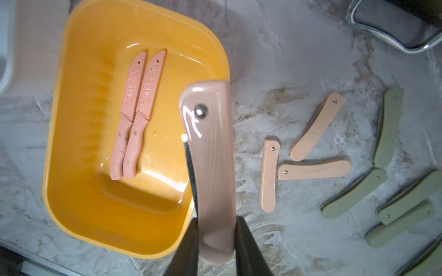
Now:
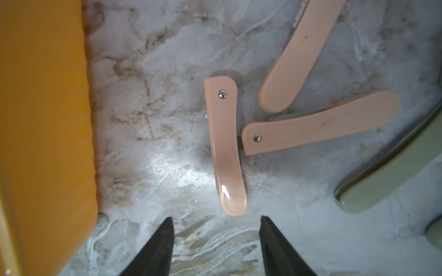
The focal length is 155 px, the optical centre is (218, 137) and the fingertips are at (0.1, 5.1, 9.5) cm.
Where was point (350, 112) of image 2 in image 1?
[330, 167]
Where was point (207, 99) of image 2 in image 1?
[265, 149]
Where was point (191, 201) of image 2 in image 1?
[241, 201]
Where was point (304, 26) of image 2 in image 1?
[313, 127]
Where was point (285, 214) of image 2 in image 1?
[293, 216]
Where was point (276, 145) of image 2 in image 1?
[294, 177]
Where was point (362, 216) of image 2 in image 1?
[333, 222]
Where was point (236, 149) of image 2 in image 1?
[274, 176]
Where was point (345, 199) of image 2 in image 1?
[325, 210]
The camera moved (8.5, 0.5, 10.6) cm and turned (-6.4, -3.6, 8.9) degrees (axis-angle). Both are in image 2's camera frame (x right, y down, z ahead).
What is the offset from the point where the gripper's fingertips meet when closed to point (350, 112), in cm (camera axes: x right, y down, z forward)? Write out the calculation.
Match in image 1: (330, 167)
Lens distortion: small, but non-square pixels can throw off triangulation
Depth ≈ 9.9 cm
Right of the camera = (x - centre x) · depth / focal length = (350 - 218) · 9.9 / 155 = 8.4 cm
Down from the camera = (y - centre y) · depth / focal length = (112 - 137) · 9.9 / 155 = -1.6 cm
From the fingertips = (right, down, depth) - fingertips = (8.4, -1.6, 9.9) - (0.1, 5.1, 9.5) = (8.3, -6.7, 0.4) cm
Between the fingers? no
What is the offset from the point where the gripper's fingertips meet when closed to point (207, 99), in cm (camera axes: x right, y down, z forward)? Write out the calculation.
Match in image 1: (265, 149)
Lens distortion: small
Without the rotation = (265, 149) rotated by (6.4, 3.6, -8.9) degrees = (276, 123)
Shift in x = 276 - 207 = 69 px
Pixels from centre = 276 - 218 = 58 px
Depth = (focal length · move right - pixels from centre · move ahead) / shift = (155 · 8.5 - 58 · 10.6) / 69 = (1317.5 - 614.8) / 69 = 702.7 / 69 = 10.2 cm
Right of the camera ≈ -0.7 cm
Down from the camera ≈ -2.3 cm
From the fingertips = (right, down, depth) - fingertips = (-0.7, -2.3, 10.2) - (0.1, 5.1, 9.5) = (-0.8, -7.4, 0.7) cm
Between the fingers? no
